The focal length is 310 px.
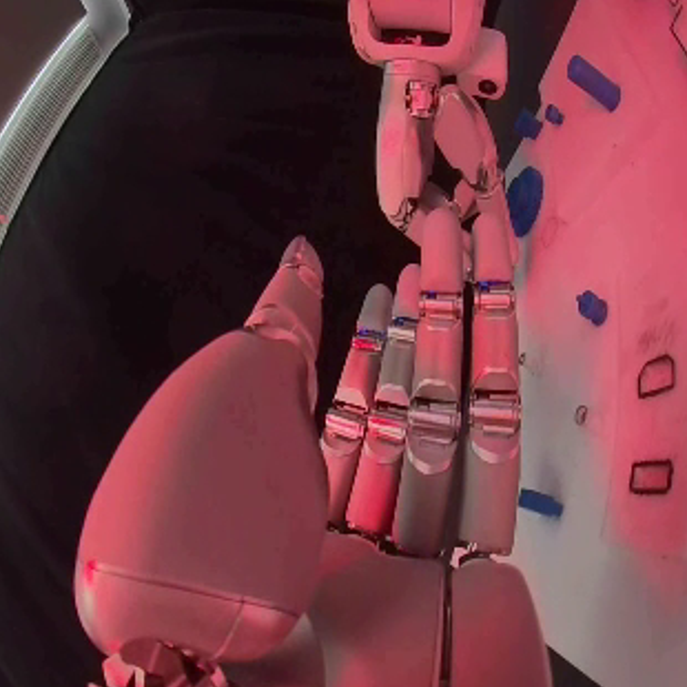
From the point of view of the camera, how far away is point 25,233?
638 millimetres

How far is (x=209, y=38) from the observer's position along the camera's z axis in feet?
2.721

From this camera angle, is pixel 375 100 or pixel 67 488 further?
pixel 375 100

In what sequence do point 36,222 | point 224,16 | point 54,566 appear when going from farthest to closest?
point 224,16, point 36,222, point 54,566

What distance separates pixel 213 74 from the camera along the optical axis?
0.785 m

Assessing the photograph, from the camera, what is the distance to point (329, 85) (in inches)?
30.75

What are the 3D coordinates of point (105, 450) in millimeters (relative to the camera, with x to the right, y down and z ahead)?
(-550, 205, 542)

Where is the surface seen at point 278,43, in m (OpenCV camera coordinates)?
(-0.181, -0.815, 0.815)

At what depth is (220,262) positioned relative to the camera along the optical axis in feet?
2.131

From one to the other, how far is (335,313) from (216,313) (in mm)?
263

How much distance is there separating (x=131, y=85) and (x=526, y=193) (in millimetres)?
1269

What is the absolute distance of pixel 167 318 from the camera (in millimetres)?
616

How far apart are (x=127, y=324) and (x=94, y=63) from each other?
112.0 cm

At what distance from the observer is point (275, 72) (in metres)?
0.787

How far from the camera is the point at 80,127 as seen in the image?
0.744m

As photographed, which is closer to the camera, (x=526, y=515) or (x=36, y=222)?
(x=526, y=515)

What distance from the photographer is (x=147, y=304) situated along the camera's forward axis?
0.619m

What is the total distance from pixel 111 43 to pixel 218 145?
95.1 cm

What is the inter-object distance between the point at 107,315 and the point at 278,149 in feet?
1.860

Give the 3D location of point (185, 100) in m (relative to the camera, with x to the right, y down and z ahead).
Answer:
(-0.477, -0.636, 0.759)

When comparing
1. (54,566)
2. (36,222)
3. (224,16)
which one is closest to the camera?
(54,566)

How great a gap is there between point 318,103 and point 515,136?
0.610 m

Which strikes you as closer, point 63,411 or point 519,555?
point 519,555
